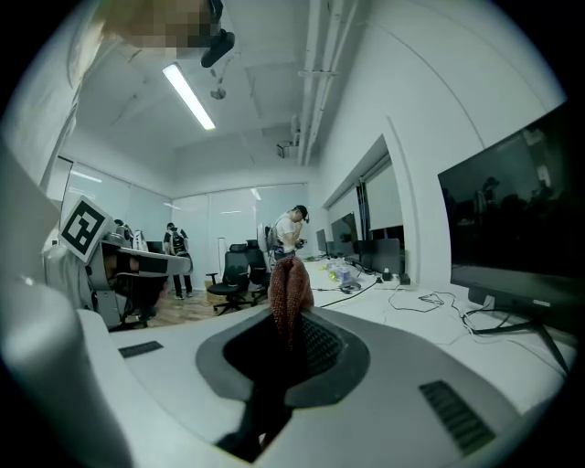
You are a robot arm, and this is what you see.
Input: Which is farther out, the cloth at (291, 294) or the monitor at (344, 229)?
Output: The monitor
